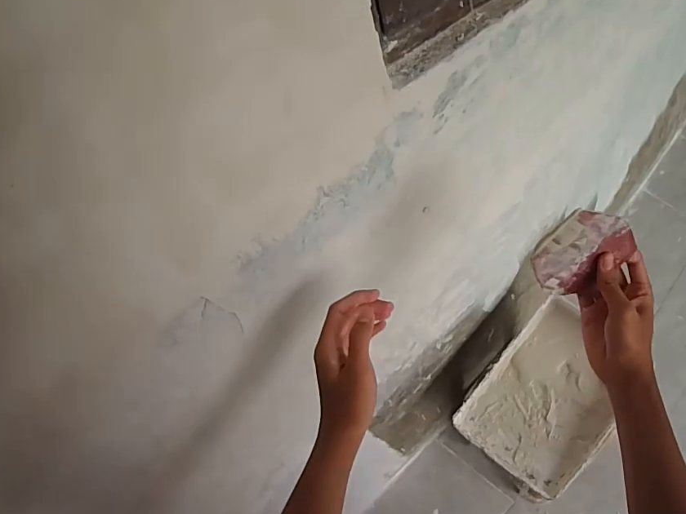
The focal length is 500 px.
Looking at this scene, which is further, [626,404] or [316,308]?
[316,308]

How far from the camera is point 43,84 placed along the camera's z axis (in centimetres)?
28.6

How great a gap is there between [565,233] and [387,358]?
0.483 metres

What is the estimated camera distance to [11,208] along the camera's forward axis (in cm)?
31.1

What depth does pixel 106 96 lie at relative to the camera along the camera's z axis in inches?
11.68

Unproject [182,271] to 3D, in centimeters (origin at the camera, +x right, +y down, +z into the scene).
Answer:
(-13.8, 1.3, 41.5)

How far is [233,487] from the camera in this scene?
72.4 cm

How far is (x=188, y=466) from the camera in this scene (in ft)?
1.972

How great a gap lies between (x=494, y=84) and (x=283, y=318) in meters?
0.379

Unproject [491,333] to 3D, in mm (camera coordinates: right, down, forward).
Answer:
(368, 194, 1210)

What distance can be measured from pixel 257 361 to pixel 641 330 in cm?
41.6

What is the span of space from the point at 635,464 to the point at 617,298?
0.525ft

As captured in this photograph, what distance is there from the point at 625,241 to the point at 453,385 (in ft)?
2.996

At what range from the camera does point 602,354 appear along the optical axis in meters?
0.440

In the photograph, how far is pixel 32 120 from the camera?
0.291 metres

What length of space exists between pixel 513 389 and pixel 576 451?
19.4 centimetres

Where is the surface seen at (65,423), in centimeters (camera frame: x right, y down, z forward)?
(-28.8, 16.8, 43.4)

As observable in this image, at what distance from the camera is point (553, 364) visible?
0.996m

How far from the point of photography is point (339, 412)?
440 millimetres
